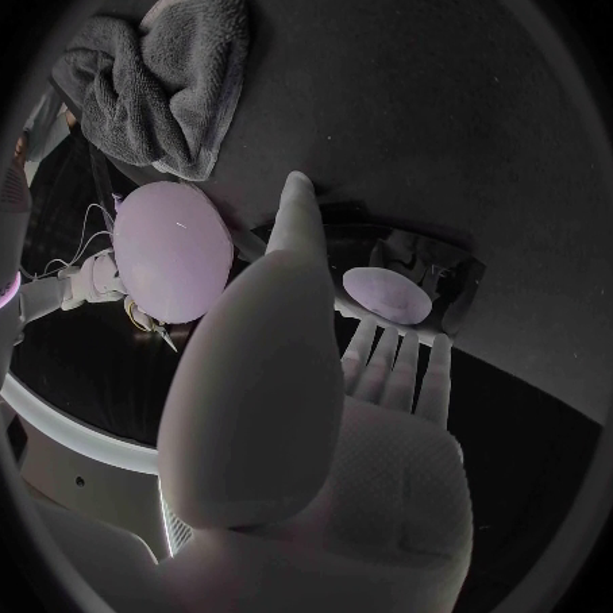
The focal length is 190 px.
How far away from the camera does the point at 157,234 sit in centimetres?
16.9

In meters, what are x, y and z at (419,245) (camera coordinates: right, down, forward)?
(0.065, -0.028, 0.092)

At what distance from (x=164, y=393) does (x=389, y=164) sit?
177.2 cm

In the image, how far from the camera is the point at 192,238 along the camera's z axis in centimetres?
19.6

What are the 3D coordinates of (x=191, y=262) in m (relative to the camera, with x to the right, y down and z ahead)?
(-0.144, -0.044, 0.201)

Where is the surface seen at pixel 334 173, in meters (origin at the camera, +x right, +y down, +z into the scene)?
(0.015, -0.058, 0.089)

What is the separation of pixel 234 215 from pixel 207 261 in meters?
0.060

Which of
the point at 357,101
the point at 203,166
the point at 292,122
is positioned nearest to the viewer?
the point at 357,101

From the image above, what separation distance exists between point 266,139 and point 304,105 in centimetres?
3.5

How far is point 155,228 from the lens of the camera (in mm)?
168

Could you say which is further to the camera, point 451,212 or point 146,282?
point 146,282

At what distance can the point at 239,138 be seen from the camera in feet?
0.308

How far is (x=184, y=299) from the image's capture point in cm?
21.2

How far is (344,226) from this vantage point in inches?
4.64

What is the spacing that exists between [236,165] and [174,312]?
0.185 m

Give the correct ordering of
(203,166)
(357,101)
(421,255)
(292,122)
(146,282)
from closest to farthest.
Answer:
(357,101) → (292,122) → (421,255) → (203,166) → (146,282)

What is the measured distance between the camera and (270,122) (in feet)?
0.247

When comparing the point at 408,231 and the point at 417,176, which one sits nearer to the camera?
the point at 417,176

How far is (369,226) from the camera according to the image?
0.105 metres

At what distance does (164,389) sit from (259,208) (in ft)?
5.424

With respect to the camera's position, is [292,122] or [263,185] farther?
[263,185]

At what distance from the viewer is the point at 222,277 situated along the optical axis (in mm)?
239

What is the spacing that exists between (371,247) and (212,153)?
0.425 feet
